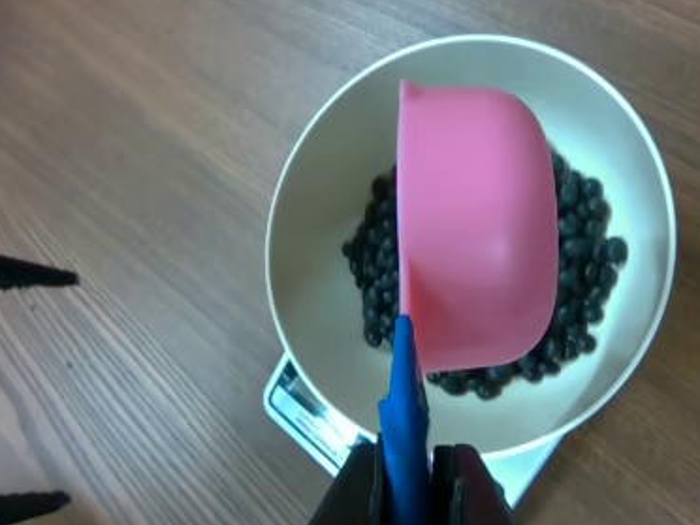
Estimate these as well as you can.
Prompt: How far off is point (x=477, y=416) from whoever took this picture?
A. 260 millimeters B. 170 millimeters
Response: A

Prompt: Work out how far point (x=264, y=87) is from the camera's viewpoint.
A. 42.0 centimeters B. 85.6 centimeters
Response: A

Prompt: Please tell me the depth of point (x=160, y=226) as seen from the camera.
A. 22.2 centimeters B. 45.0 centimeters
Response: B

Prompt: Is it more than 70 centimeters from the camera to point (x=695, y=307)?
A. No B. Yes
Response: A

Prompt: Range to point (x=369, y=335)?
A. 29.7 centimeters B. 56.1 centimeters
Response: A

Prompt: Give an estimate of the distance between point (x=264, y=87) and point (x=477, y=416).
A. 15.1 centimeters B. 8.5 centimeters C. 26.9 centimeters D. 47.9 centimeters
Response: C

